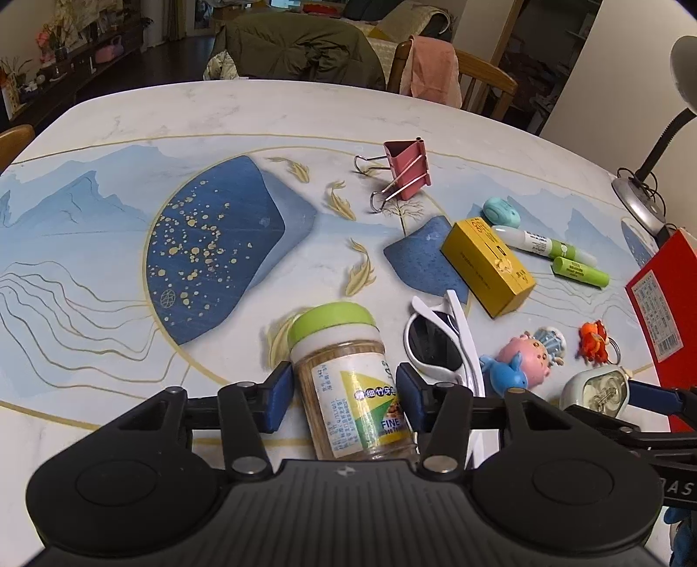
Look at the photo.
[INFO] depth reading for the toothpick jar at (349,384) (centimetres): 12.6
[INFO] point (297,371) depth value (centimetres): 14.2
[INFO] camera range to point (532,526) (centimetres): 3.8
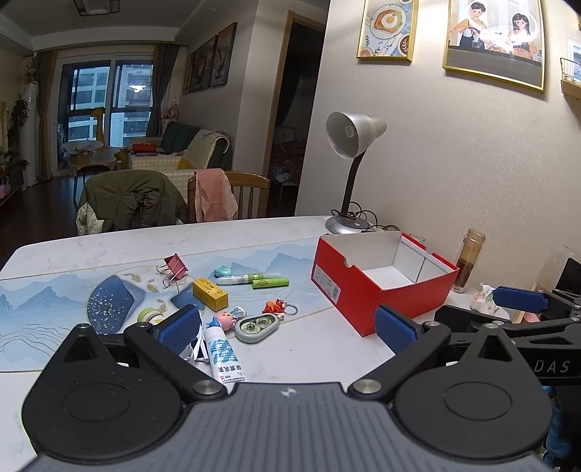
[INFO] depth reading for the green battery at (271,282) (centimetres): 57.5
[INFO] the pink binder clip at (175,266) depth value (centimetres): 53.4
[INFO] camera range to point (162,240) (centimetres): 68.8
